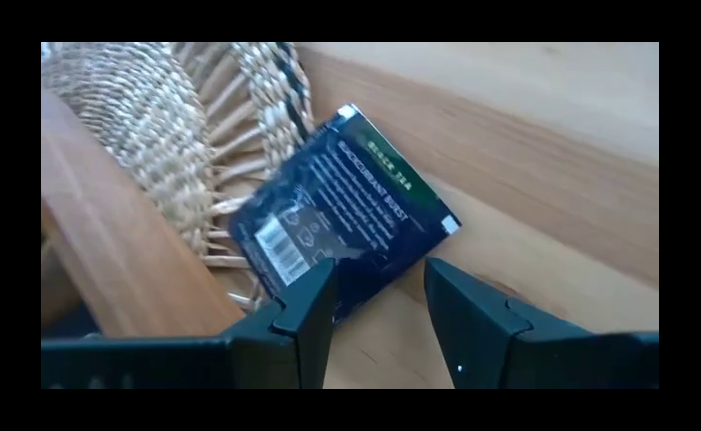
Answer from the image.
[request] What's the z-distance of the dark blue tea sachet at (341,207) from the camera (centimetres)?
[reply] 11.9 centimetres.
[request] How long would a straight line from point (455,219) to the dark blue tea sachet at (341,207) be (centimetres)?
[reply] 4.2 centimetres.
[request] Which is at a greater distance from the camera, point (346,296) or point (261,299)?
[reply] Point (261,299).
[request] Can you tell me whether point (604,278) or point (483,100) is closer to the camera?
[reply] Point (604,278).
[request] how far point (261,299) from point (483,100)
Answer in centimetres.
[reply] 12.4 centimetres.
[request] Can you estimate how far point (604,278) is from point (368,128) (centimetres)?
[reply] 9.4 centimetres.
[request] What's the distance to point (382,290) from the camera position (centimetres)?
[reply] 12.3 centimetres.
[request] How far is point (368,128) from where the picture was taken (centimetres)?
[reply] 12.0 centimetres.
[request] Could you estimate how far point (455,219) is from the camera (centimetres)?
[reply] 11.0 centimetres.
